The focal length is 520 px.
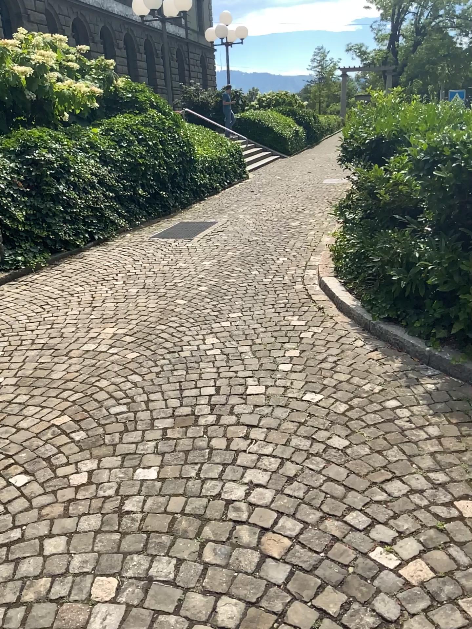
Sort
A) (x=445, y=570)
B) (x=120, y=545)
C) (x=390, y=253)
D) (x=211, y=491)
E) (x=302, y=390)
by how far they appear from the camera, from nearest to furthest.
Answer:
(x=445, y=570)
(x=120, y=545)
(x=211, y=491)
(x=302, y=390)
(x=390, y=253)

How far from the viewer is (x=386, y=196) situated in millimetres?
3777

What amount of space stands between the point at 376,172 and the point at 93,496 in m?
2.80

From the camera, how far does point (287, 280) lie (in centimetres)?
491

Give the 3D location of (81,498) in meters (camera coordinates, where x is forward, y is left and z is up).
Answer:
(2.14, 0.63, -0.78)

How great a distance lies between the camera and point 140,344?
367 cm

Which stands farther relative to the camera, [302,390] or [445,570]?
[302,390]

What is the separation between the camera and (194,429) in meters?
2.59

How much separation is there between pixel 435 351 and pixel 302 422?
3.65 feet

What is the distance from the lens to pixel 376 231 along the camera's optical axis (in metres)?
4.02

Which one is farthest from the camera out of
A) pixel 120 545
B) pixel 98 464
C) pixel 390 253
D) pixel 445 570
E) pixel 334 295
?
pixel 334 295

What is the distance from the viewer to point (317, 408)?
2730 millimetres

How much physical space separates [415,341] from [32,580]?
2486 millimetres

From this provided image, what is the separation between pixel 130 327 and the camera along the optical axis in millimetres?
4004

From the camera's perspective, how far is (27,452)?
2473mm

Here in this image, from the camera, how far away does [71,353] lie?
11.7 ft

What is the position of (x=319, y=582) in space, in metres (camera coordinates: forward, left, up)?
(1.68, -0.27, -0.89)

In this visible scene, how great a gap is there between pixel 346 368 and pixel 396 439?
30.2 inches

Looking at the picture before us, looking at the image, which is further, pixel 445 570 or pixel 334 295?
pixel 334 295

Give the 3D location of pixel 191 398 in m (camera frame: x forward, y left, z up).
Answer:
(2.90, 0.24, -0.50)

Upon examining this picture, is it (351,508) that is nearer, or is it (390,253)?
(351,508)

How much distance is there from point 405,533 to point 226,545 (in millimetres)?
643

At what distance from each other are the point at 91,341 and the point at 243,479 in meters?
1.96
